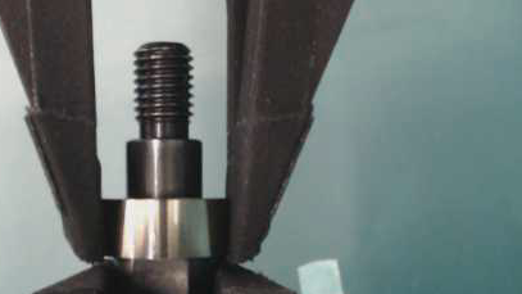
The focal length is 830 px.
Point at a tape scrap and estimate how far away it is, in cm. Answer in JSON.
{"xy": [322, 279], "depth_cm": 23.4}
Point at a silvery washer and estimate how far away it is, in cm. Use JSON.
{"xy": [159, 229], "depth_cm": 14.9}
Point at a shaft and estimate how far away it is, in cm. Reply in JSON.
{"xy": [164, 90], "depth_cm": 15.3}
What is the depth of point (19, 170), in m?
0.27
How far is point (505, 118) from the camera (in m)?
0.25
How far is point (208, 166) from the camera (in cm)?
25.5
